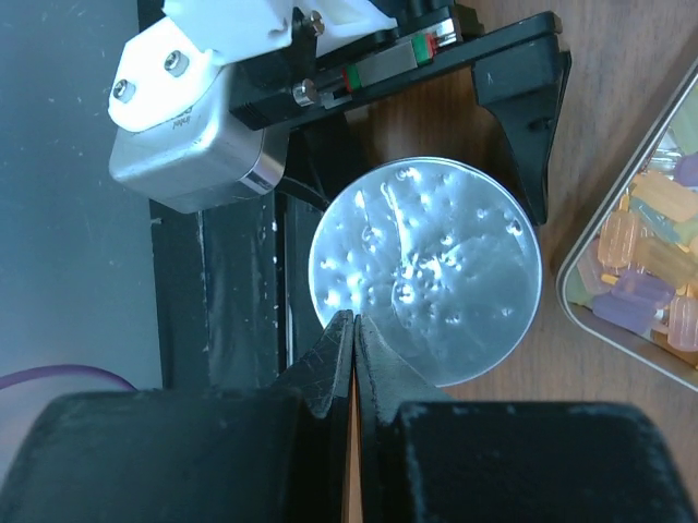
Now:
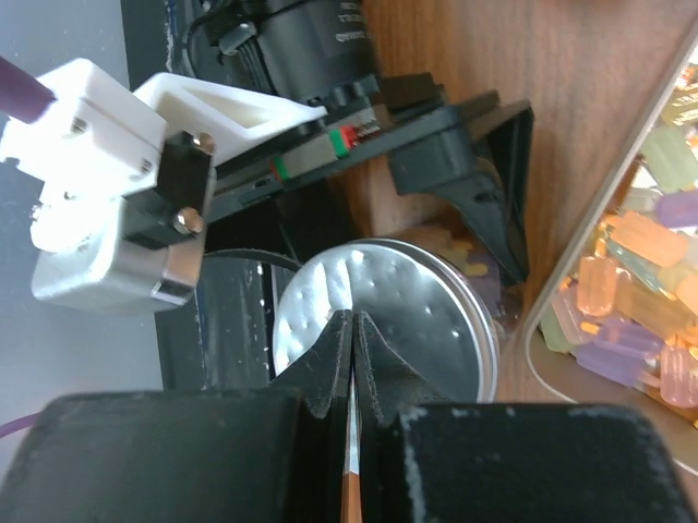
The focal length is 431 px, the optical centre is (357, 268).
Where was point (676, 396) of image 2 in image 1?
[683, 341]
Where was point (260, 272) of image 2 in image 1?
[274, 229]
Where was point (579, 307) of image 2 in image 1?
[600, 260]
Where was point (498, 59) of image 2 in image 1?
hidden
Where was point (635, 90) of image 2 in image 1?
[662, 58]
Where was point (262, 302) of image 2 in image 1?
[274, 259]
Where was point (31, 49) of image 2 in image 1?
out of view
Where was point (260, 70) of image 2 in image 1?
out of view
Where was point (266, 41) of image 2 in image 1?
out of view
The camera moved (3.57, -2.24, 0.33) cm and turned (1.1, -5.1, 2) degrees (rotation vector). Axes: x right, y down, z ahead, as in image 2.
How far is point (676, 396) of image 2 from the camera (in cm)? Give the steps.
In image 1: (683, 341)
Lens distortion: small
Without the rotation = (683, 341) rotated by (-1.1, 5.1, -2) degrees = (752, 342)
Disparity in x = 752 - 676 = 76 px
Pixels from centre = 752 - 357 = 395 px
Depth = (focal length * move right - pixels from centre * move ahead) / disparity = (431 * 3.57 - 395 * 0.33) / 76 = (1538.67 - 130.35) / 76 = 1408.32 / 76 = 18.5 cm
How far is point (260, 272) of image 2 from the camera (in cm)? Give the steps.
In image 1: (274, 229)
Lens distortion: small
Without the rotation = (274, 229) rotated by (-1.1, 5.1, -2) degrees = (312, 240)
Disparity in x = 312 - 260 = 52 px
Pixels from centre = 312 - 357 = -45 px
Depth = (focal length * move right - pixels from centre * move ahead) / disparity = (431 * 3.57 - (-45) * 0.33) / 52 = (1538.67 - (-14.85)) / 52 = 1553.52 / 52 = 29.9 cm
